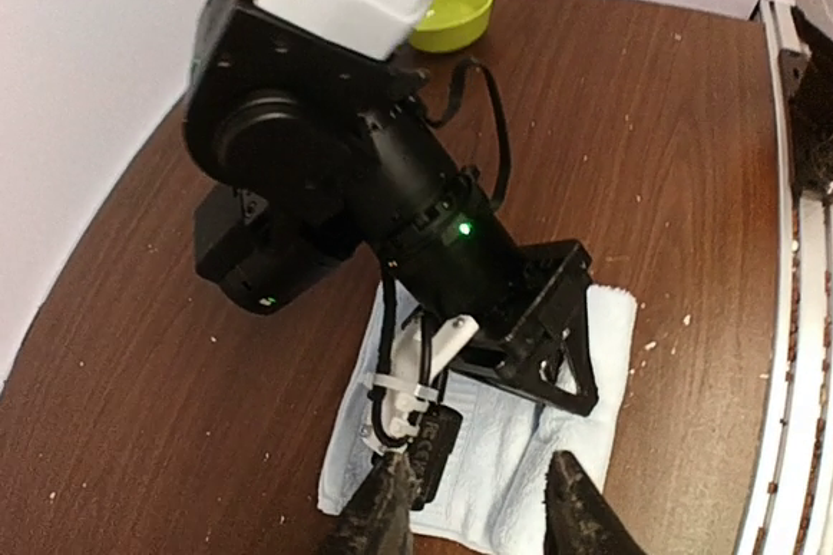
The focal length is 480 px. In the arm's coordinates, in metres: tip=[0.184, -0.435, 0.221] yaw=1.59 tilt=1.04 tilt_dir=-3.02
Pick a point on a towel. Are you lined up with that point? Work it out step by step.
Towel: at (489, 505)
Where the gripper would land if lowered straight down: (530, 504)
Error right in the picture ≈ -0.024 m
Error up in the picture ≈ -0.001 m
Picture right, in the arm's axes = (cos(yaw), sin(yaw)) = (cos(1.59), sin(1.59)) = (-0.019, 1.000)
Picture up, in the arm's axes = (-sin(yaw), cos(yaw)) = (-1.000, -0.019)
Move = error right × picture right + error up × picture up = -0.024 × (-0.019, 1.000) + (-0.001) × (-1.000, -0.019) = (0.001, -0.024) m
New position = tip + move = (0.184, -0.435) + (0.001, -0.024) = (0.185, -0.459) m
Distance to move = √(0.001² + (-0.024)²) = 0.024 m
Lined up (within 0.02 m)? 0.024 ≥ 0.02, so no
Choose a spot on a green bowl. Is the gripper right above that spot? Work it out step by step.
Green bowl: at (450, 30)
Where the gripper would land if lowered straight down: (530, 504)
Error right in the picture ≈ -0.053 m
Error up in the picture ≈ 0.417 m
Picture right, in the arm's axes = (cos(yaw), sin(yaw)) = (cos(1.59), sin(1.59)) = (-0.019, 1.000)
Picture up, in the arm's axes = (-sin(yaw), cos(yaw)) = (-1.000, -0.019)
Move = error right × picture right + error up × picture up = -0.053 × (-0.019, 1.000) + 0.417 × (-1.000, -0.019) = (-0.416, -0.061) m
New position = tip + move = (0.184, -0.435) + (-0.416, -0.061) = (-0.232, -0.496) m
Distance to move = √((-0.416)² + (-0.061)²) = 0.420 m
Lined up (within 0.02 m)? 0.420 ≥ 0.02, so no
